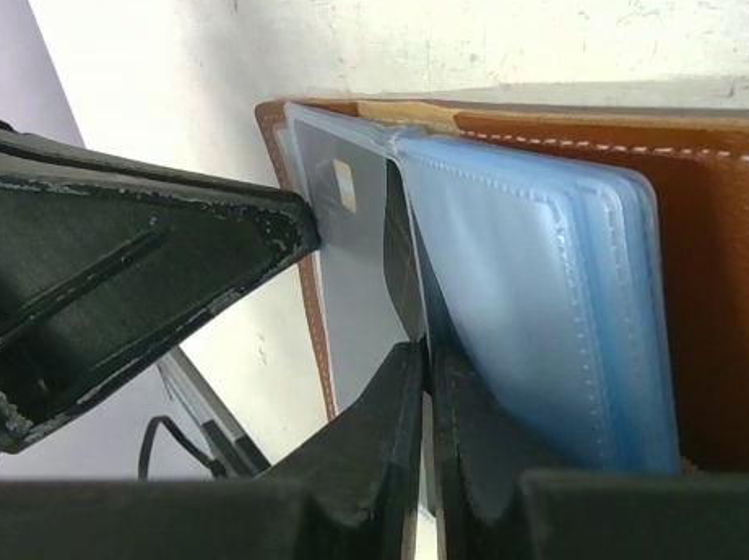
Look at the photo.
fingertips → the brown cover @ (736,172) - 3.4 inches
